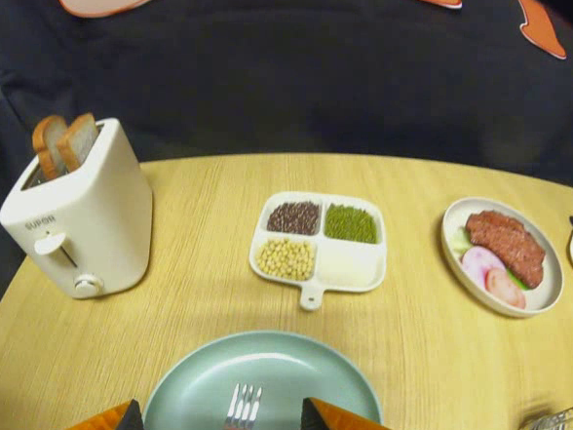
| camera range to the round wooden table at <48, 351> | 27.6 cm |
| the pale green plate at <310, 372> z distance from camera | 26.3 cm |
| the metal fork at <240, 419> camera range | 22.6 cm |
